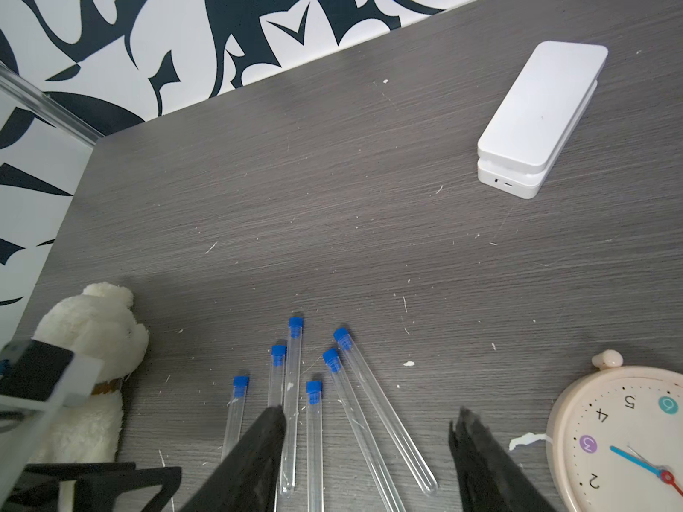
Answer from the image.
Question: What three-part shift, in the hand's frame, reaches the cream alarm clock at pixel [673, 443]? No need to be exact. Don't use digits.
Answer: Right nineteen centimetres, down ten centimetres, forward six centimetres.

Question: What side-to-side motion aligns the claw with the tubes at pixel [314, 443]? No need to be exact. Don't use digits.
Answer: Left six centimetres.

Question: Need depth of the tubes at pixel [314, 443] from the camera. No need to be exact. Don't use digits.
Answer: Twenty-nine centimetres.

